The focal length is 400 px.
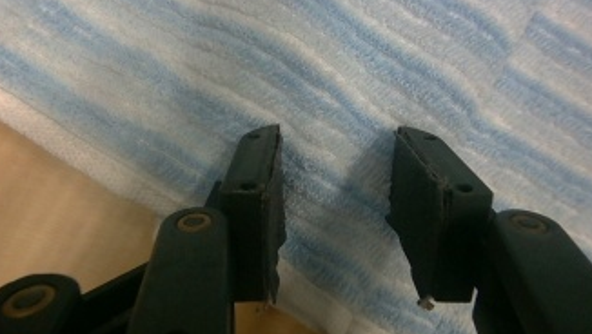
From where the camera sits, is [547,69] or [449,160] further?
[547,69]

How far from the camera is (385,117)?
0.373 feet

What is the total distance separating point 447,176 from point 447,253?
0.048 feet

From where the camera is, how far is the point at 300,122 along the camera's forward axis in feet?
0.389

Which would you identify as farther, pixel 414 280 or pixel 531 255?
pixel 414 280

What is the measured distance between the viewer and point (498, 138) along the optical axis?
12.2cm

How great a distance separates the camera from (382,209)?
10.8cm

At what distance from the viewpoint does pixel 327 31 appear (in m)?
0.119

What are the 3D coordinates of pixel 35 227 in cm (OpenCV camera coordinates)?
(-7.5, 1.7, 11.5)

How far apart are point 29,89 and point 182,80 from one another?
0.147 ft

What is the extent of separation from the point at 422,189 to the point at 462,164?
0.033 ft

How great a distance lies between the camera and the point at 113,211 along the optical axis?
0.116 metres

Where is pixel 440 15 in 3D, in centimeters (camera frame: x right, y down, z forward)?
(4.6, -4.8, 12.1)

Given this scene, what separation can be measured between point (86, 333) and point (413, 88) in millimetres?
102

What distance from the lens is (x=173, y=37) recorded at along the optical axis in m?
0.118

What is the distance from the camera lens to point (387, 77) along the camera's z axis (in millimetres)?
120

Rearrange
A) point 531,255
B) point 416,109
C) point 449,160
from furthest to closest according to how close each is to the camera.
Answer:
point 416,109 → point 449,160 → point 531,255
